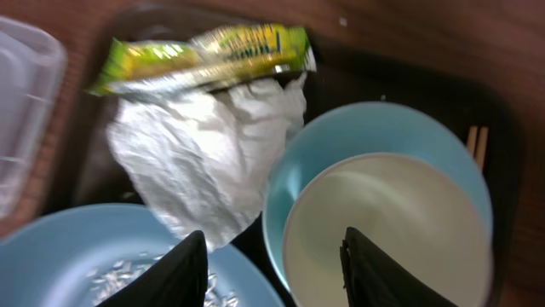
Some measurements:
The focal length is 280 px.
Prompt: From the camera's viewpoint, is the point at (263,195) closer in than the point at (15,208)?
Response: Yes.

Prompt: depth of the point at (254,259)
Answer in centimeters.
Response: Approx. 18.9 cm.

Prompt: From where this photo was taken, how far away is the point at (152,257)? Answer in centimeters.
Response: Approx. 18.6 cm.

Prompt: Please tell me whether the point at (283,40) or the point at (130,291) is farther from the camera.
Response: The point at (283,40).

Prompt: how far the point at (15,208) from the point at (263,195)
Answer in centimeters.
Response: Approx. 18.2 cm.

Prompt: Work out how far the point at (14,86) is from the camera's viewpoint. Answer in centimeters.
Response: Approx. 19.5 cm.

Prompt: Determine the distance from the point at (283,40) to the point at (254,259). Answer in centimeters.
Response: Approx. 14.8 cm.

